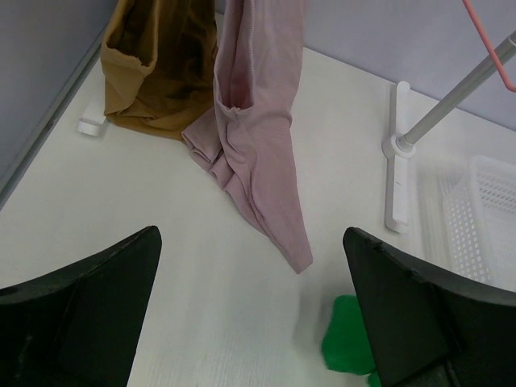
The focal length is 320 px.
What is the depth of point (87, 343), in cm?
8.7
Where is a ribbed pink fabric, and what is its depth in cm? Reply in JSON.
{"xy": [240, 141], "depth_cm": 44.6}
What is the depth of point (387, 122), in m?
0.65
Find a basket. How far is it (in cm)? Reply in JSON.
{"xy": [479, 205], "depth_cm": 47.0}
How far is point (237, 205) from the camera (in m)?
0.46
